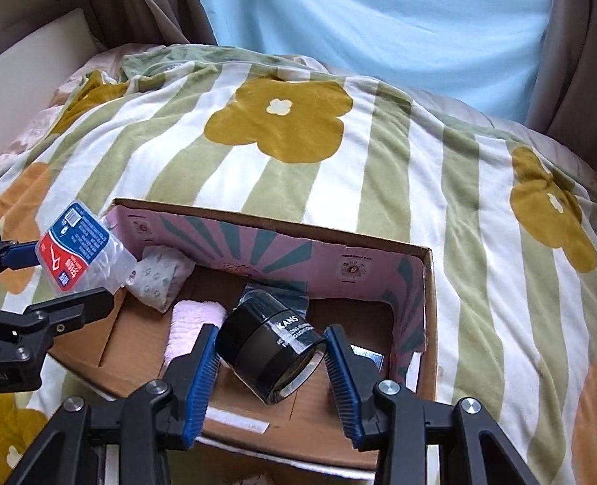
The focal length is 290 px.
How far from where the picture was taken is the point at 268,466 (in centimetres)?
20.0

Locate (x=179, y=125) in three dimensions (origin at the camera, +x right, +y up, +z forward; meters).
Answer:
(-0.208, 0.214, 0.454)

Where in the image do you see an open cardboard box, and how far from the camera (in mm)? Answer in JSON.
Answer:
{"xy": [426, 296], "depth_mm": 196}

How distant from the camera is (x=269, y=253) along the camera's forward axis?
0.26 m

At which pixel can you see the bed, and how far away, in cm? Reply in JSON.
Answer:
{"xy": [432, 165], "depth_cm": 43.1}

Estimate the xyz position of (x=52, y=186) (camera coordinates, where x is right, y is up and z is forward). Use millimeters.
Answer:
(-387, 98, 327)

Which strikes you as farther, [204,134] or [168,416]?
[204,134]

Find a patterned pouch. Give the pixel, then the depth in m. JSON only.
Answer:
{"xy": [158, 279], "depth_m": 0.263}

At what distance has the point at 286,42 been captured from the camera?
2.519ft

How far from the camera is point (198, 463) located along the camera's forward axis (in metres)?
0.20

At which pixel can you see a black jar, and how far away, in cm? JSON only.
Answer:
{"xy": [270, 347], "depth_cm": 9.2}

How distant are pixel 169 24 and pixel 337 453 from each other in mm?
974

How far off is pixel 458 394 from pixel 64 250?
1.154ft

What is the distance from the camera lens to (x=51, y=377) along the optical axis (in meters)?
0.22

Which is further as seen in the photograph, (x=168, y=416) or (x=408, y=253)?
(x=408, y=253)

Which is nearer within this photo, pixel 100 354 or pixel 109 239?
pixel 109 239

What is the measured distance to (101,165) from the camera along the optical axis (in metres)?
0.36

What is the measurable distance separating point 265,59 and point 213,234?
0.52 m

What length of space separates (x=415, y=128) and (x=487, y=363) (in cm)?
41.0

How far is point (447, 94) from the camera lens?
0.73 metres

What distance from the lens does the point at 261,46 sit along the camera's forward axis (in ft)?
2.62

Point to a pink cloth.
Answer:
(195, 320)
